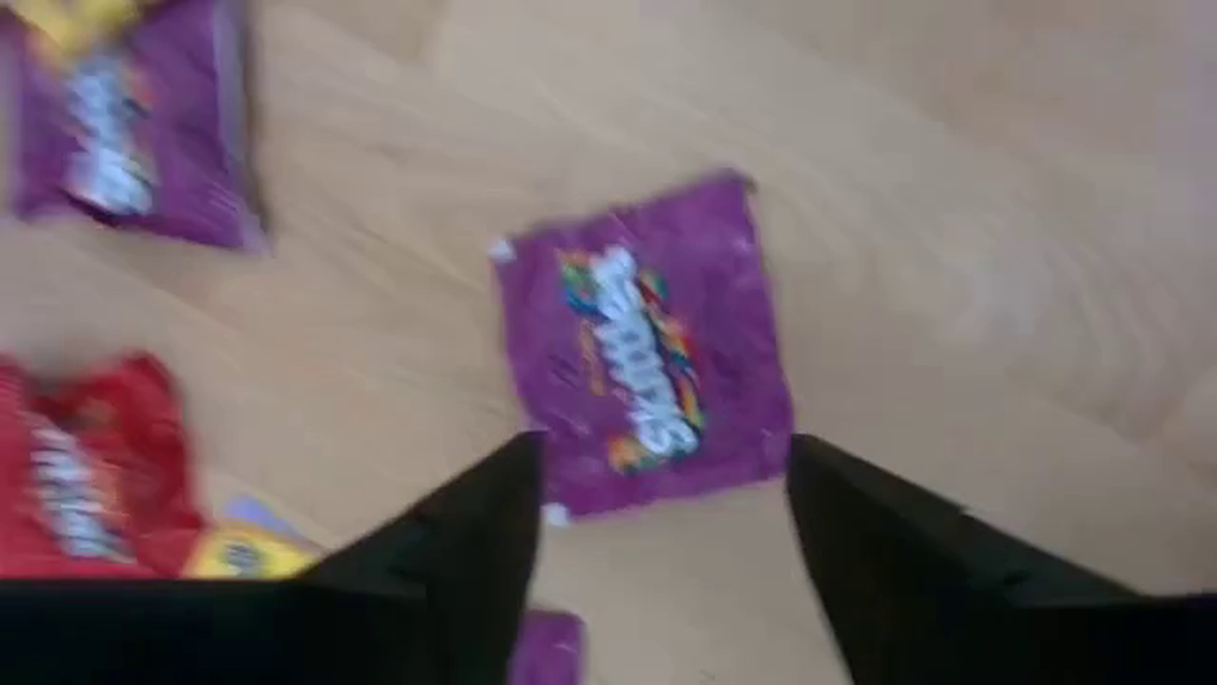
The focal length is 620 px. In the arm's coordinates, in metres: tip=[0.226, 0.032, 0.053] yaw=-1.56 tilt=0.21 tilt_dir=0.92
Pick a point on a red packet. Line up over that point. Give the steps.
Red packet: pixel (86, 474)
Spot straight below the gripper: (685, 371)
Error right in the picture ≈ -0.181 m
Error up in the picture ≈ -0.039 m
Picture right, in the arm's axes = (cos(yaw), sin(yaw)) = (cos(-1.56), sin(-1.56)) = (0.011, -1.000)
Picture up, in the arm's axes = (-sin(yaw), cos(yaw)) = (1.000, 0.011)
Move = error right × picture right + error up × picture up = -0.181 × (0.011, -1.000) + (-0.039) × (1.000, 0.011) = (-0.041, 0.181) m
Target = tip + move = (0.226, 0.032) + (-0.041, 0.181) = (0.185, 0.213) m
Length of the move = √((-0.041)² + 0.181²) = 0.186 m
Lined up to begin with (within 0.02 m)? 0.186 ≥ 0.02, so no
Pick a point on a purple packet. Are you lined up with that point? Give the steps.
Purple packet: pixel (647, 371)
Spot straight below the gripper: (685, 371)
Error right in the picture ≈ -0.010 m
Error up in the picture ≈ 0.000 m
Picture right, in the arm's axes = (cos(yaw), sin(yaw)) = (cos(-1.56), sin(-1.56)) = (0.011, -1.000)
Picture up, in the arm's axes = (-sin(yaw), cos(yaw)) = (1.000, 0.011)
Move = error right × picture right + error up × picture up = -0.010 × (0.011, -1.000) + 0.000 × (1.000, 0.011) = (0.000, 0.010) m
Target = tip + move = (0.226, 0.032) + (0.000, 0.010) = (0.226, 0.042) m
Length of the move = √(0.000² + 0.010²) = 0.010 m
Lined up (within 0.02 m)? 0.010 < 0.02, so yes
